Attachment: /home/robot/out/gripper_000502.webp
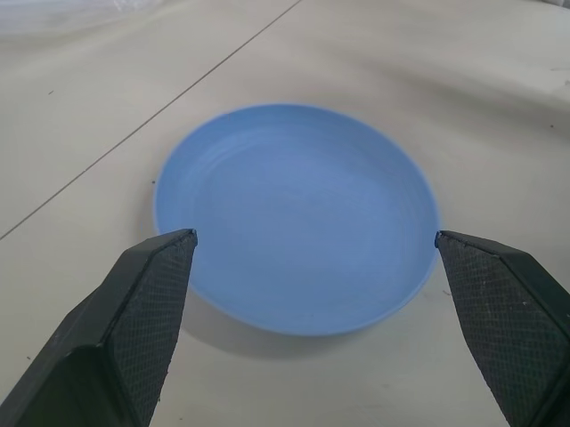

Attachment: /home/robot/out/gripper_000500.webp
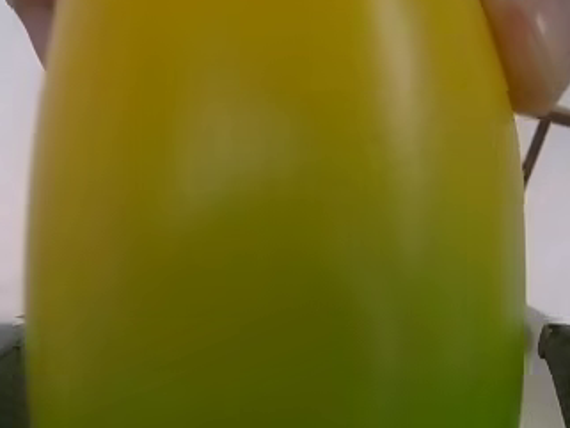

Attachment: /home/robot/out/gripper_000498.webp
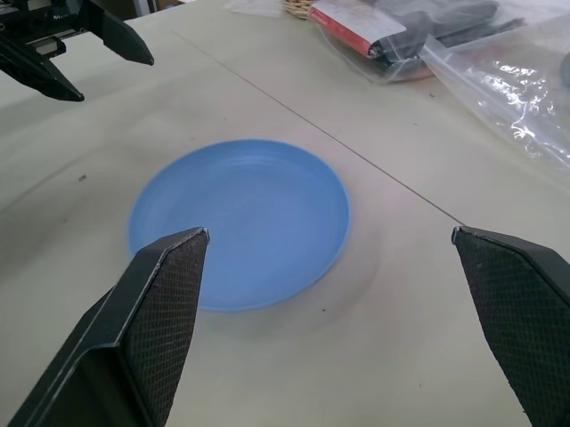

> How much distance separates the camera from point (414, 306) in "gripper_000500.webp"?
6.2 cm
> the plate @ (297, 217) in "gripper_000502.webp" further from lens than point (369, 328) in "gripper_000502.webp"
Yes
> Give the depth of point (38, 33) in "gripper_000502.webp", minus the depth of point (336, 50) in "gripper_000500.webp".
27.9 cm
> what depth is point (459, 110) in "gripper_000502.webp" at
35.8 cm
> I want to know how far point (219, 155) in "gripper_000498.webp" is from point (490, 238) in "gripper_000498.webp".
31.1 cm
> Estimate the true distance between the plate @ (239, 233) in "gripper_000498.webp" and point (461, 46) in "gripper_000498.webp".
38.5 cm
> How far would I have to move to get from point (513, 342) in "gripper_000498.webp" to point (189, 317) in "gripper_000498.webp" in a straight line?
7.3 cm
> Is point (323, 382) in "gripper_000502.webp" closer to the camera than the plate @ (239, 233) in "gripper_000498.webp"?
Yes
